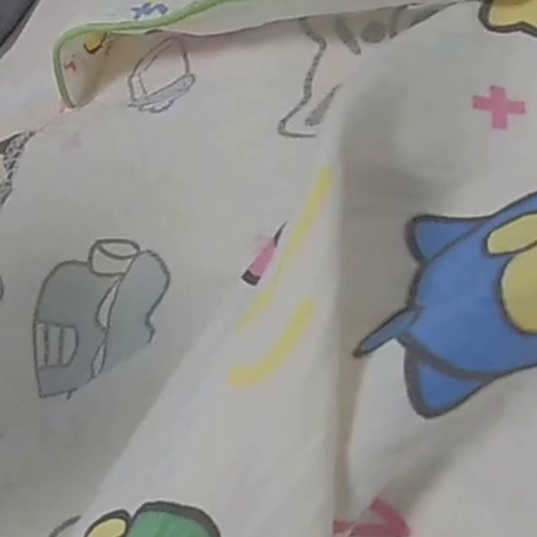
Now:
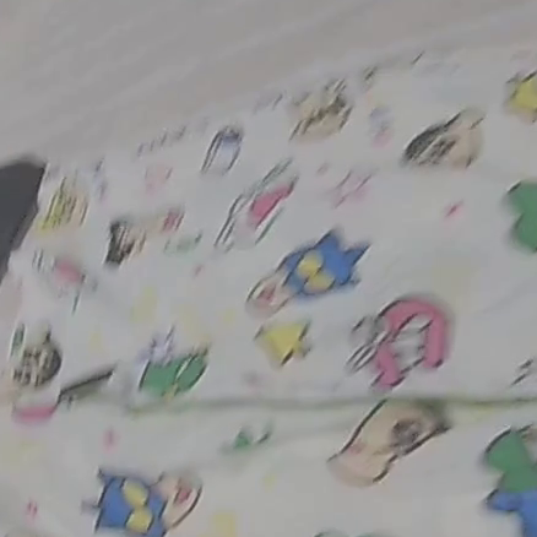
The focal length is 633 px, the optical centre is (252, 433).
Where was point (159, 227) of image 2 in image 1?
out of view
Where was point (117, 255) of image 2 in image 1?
out of view
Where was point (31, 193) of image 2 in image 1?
out of view
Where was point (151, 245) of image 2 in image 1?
out of view
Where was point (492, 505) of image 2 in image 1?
out of view
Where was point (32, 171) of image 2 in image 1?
out of view
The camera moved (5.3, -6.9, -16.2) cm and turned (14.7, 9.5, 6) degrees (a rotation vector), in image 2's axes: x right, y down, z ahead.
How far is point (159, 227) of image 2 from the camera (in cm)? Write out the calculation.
Match in image 1: out of view, so can't triangulate
Depth by eye ≈ 37.3 cm
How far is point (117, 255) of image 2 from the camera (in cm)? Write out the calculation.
Match in image 1: out of view, so can't triangulate
Depth by eye ≈ 38.3 cm
